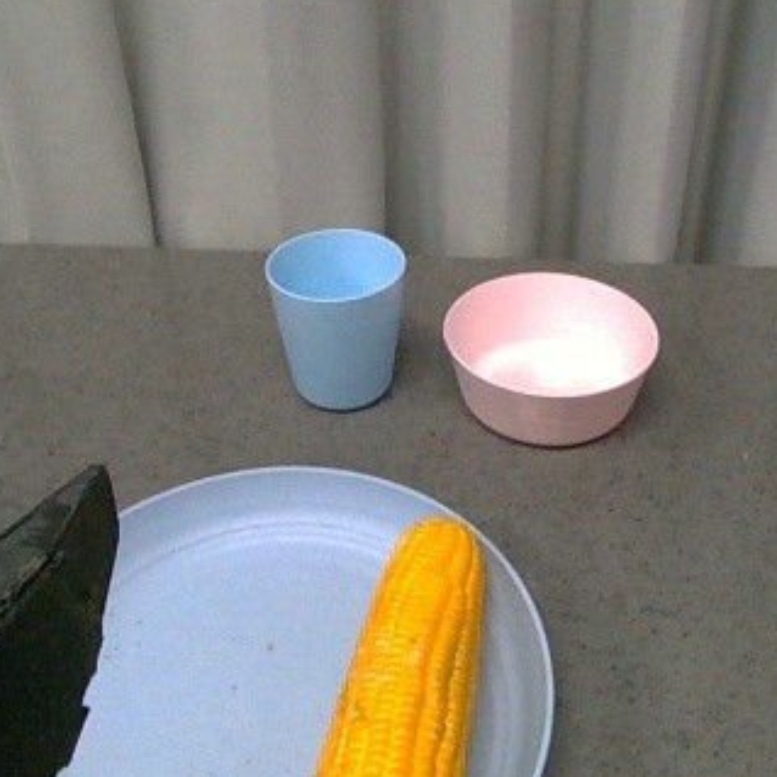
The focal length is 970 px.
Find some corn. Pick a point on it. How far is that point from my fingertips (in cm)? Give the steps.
Where the fingertips would meet: at (491, 490), depth ≈ 10.0 cm
Corn: at (403, 673), depth ≈ 34.4 cm
Forward = object depth − fingertip depth = 34.4 − 10.0 = 24.4 cm
Right of the fingertips ≈ -1.2 cm
Down from the fingertips ≈ 12.0 cm
Distance = √(forward² + right² + down²) = √(24.4² + (-1.2)² + 12.0²) = 27.2 cm
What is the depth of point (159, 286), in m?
0.683
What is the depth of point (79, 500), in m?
0.091
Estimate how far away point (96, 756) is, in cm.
37.0
